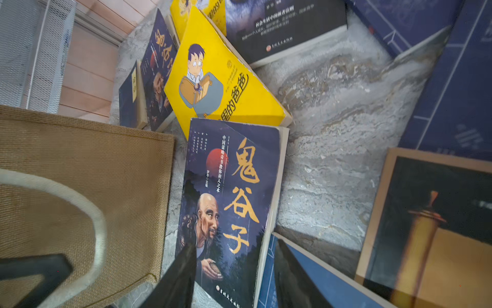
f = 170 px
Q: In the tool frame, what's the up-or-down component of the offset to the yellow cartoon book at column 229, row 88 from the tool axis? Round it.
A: Up: 6 centimeters
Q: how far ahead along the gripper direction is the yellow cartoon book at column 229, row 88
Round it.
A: 18 centimeters
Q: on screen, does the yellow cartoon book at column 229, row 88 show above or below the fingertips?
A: Above
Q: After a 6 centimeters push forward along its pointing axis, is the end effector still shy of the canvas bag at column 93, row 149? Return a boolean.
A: True
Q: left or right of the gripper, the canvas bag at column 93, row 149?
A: Left
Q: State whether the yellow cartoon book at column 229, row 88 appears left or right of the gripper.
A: Left
